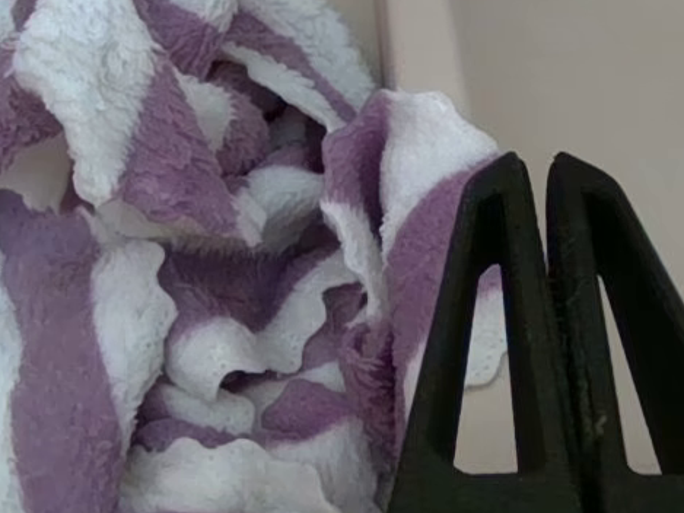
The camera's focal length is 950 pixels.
Tell me how far into the scene the spot at pixel column 640, row 34 sits, measured from the camera. [inches]
14.2

Give the depth of the spot at pixel column 257, row 436 relative to the camera. [inches]
7.4

Could you estimate how far the spot at pixel column 51, row 295 is from the camera, in inches?
8.1

